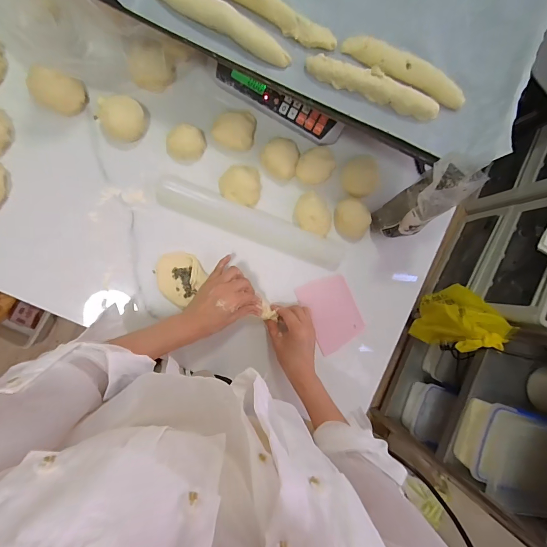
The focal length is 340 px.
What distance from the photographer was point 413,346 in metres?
1.421

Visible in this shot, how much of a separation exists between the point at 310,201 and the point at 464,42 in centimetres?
33.6

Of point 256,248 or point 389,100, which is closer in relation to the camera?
point 389,100

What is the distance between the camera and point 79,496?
16.8 centimetres

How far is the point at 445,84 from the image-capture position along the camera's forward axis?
0.505m

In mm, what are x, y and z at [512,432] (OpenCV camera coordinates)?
(701, 467, 1006)

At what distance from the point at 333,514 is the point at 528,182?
4.985 ft

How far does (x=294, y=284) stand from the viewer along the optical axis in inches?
23.40

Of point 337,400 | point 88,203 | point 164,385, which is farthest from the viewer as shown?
point 337,400

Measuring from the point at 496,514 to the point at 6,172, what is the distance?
1229mm

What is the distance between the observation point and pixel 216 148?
1.877 feet

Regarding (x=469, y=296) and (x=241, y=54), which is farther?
(x=469, y=296)

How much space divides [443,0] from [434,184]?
29.6cm

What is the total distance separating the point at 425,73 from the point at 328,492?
0.543 meters

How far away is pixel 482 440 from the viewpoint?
0.972 meters

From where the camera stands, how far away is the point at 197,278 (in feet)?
1.778

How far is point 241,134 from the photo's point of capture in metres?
0.550

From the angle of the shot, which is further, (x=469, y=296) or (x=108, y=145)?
(x=469, y=296)

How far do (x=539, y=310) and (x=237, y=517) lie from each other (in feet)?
3.837

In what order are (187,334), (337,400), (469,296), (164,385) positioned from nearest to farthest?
(164,385), (187,334), (337,400), (469,296)

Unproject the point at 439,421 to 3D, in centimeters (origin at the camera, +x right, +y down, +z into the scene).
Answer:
(62.3, 55.4, 128.9)

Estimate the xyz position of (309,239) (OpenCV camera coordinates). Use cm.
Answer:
(6.2, -6.0, 59.9)

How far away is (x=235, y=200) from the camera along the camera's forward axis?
553 mm
